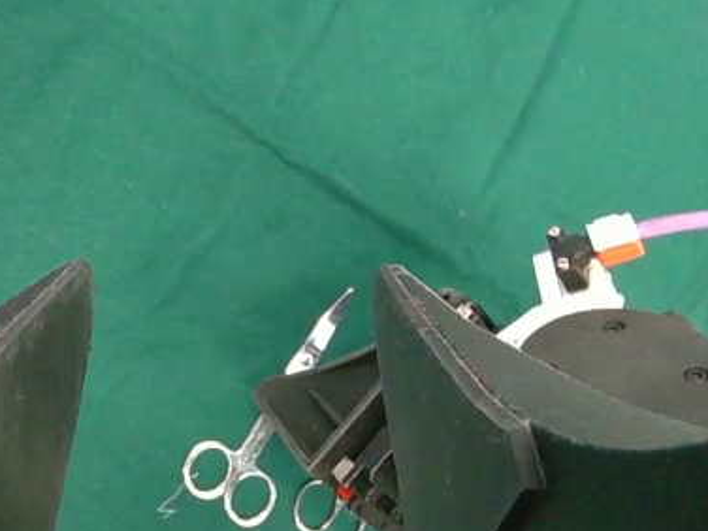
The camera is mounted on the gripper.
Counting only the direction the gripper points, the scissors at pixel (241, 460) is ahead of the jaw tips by 59 mm.
